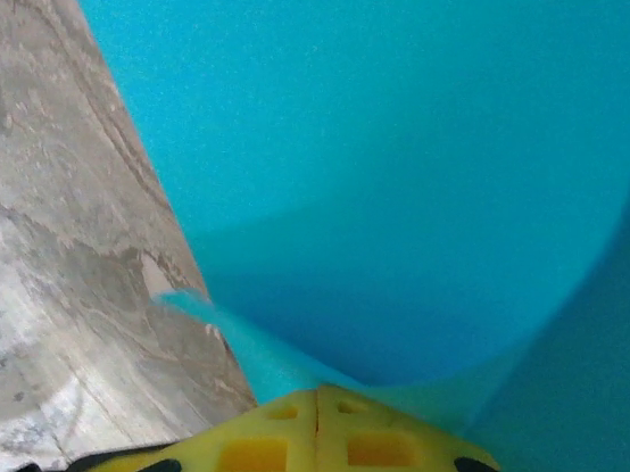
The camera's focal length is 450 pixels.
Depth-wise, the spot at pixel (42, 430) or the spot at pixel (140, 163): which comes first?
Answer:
Should be the spot at pixel (140, 163).
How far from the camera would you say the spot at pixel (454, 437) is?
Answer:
Close to 69 mm.
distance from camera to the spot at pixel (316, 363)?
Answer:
About 92 mm.
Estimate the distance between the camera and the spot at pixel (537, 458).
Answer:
It's 61 mm away.
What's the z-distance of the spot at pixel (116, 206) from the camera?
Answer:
The depth is 136 mm.
